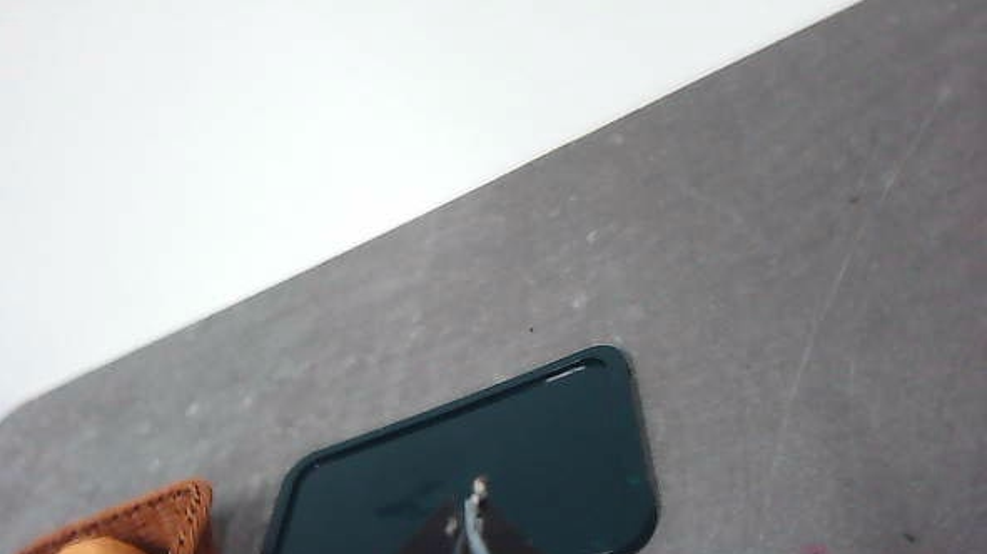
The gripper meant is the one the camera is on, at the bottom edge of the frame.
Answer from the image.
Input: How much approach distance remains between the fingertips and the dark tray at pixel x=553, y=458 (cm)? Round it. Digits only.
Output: 29
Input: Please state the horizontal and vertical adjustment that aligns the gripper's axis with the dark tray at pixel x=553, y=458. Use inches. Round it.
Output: 2 right and 5 down
